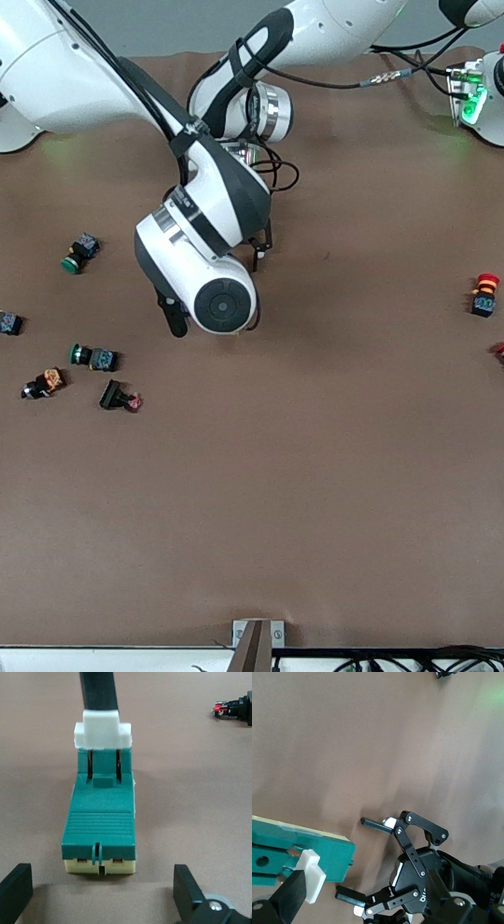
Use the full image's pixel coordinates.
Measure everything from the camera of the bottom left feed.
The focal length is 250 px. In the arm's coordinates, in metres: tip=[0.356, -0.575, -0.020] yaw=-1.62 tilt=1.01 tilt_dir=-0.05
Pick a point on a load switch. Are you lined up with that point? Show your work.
Load switch: pixel (100, 822)
Where the gripper would land if lowered straight down: (102, 879)
Error right in the picture ≈ 0.000 m
Error up in the picture ≈ 0.015 m
Picture right, in the arm's axes = (cos(yaw), sin(yaw)) = (cos(-1.62), sin(-1.62)) = (-0.049, -0.999)
Picture up, in the arm's axes = (-sin(yaw), cos(yaw)) = (0.999, -0.049)
Move = error right · picture right + error up · picture up = 0.000 · (-0.049, -0.999) + 0.015 · (0.999, -0.049) = (0.015, -0.001) m
Target = tip + move = (0.356, -0.575) + (0.015, -0.001) = (0.371, -0.576) m
Distance to move = √(0.015² + (-0.001)²) = 0.015 m
Lined up (within 0.02 m)? 0.015 < 0.02, so yes
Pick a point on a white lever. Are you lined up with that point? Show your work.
White lever: pixel (103, 733)
Where the gripper would land if lowered straight down: (102, 879)
Error right in the picture ≈ 0.002 m
Error up in the picture ≈ 0.062 m
Picture right, in the arm's axes = (cos(yaw), sin(yaw)) = (cos(-1.62), sin(-1.62)) = (-0.049, -0.999)
Picture up, in the arm's axes = (-sin(yaw), cos(yaw)) = (0.999, -0.049)
Move = error right · picture right + error up · picture up = 0.002 · (-0.049, -0.999) + 0.062 · (0.999, -0.049) = (0.062, -0.005) m
Target = tip + move = (0.356, -0.575) + (0.062, -0.005) = (0.418, -0.580) m
Distance to move = √(0.062² + (-0.005)²) = 0.062 m
Lined up (within 0.02 m)? 0.062 ≥ 0.02, so no
